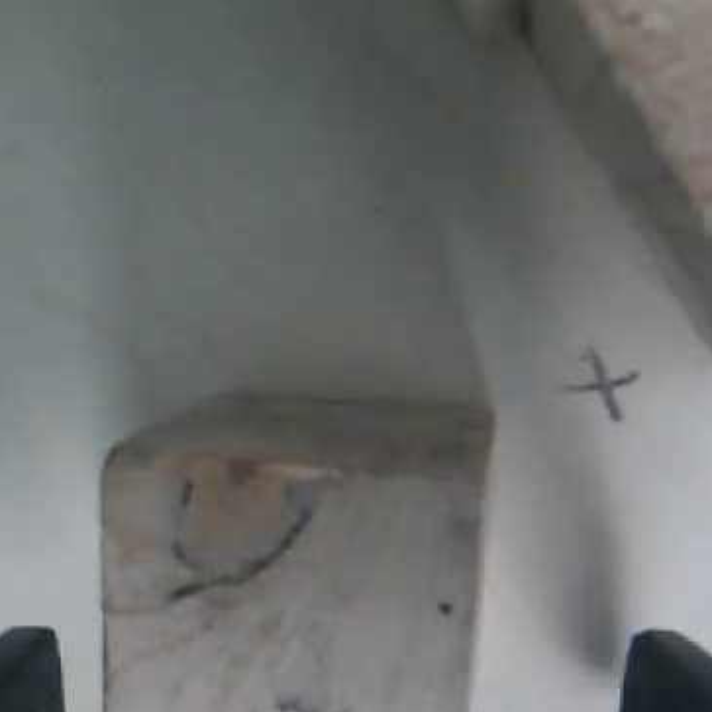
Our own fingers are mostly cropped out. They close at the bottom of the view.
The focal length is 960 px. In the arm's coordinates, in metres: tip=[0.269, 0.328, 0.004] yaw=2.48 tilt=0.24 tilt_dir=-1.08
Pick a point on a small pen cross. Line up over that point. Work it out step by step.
Small pen cross: pixel (605, 385)
Spot straight below the gripper: (336, 688)
Error right in the image ≈ 0.030 m
Error up in the image ≈ 0.036 m
Image right, in the arm's axes = (cos(yaw), sin(yaw)) = (cos(2.48), sin(2.48)) = (-0.789, 0.614)
Image up, in the arm's axes = (-sin(yaw), cos(yaw)) = (-0.614, -0.789)
Move = error right · image right + error up · image up = 0.030 · (-0.789, 0.614) + 0.036 · (-0.614, -0.789) = (-0.046, -0.010) m
Target = tip + move = (0.269, 0.328) + (-0.046, -0.010) = (0.223, 0.318) m
Length of the move = √((-0.046)² + (-0.010)²) = 0.047 m
Lined up before the move (within 0.02 m)? 0.047 ≥ 0.02, so no
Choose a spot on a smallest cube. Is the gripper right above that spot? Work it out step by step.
Smallest cube: pixel (291, 628)
Spot straight below the gripper: (336, 688)
Error right in the image ≈ -0.002 m
Error up in the image ≈ 0.017 m
Image right, in the arm's axes = (cos(yaw), sin(yaw)) = (cos(2.48), sin(2.48)) = (-0.789, 0.614)
Image up, in the arm's axes = (-sin(yaw), cos(yaw)) = (-0.614, -0.789)
Move = error right · image right + error up · image up = -0.002 · (-0.789, 0.614) + 0.017 · (-0.614, -0.789) = (-0.009, -0.015) m
Target = tip + move = (0.269, 0.328) + (-0.009, -0.015) = (0.260, 0.313) m
Length of the move = √((-0.009)² + (-0.015)²) = 0.017 m
Lined up (within 0.02 m)? 0.017 < 0.02, so yes
